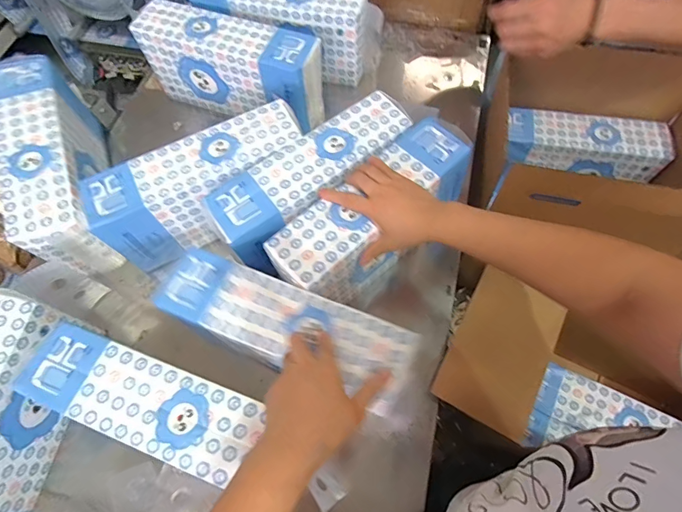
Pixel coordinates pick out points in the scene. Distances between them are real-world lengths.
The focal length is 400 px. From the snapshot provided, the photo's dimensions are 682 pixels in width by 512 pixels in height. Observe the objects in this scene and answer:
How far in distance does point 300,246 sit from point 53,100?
0.46 metres

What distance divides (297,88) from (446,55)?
1.276 feet

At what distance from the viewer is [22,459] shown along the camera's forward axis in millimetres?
513

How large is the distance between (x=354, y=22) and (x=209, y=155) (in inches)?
14.18

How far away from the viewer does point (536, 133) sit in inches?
29.06

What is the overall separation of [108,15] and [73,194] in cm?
148.2

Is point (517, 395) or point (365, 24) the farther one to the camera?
point (365, 24)

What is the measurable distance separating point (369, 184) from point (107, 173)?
1.241 ft

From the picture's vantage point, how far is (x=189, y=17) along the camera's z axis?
703 millimetres

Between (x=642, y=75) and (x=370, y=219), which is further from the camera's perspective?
(x=642, y=75)

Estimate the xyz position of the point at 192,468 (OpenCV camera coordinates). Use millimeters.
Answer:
(-153, 219, 412)

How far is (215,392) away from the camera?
0.44 meters

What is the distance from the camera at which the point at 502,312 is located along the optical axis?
583mm

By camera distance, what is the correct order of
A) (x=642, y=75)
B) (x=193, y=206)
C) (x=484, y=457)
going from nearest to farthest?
(x=193, y=206)
(x=642, y=75)
(x=484, y=457)

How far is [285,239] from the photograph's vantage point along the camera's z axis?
20.54 inches

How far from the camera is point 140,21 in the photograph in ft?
2.28

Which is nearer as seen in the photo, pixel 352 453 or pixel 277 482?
pixel 277 482

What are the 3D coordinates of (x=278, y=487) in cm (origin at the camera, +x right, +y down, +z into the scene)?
(-4.6, 17.1, 29.4)

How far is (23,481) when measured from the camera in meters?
0.52

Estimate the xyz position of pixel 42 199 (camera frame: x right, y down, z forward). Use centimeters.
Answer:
(-41.0, -7.7, 55.6)

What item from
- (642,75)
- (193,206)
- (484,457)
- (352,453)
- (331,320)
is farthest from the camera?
(484,457)

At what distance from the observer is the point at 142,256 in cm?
63.6

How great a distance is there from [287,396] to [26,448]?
412 millimetres
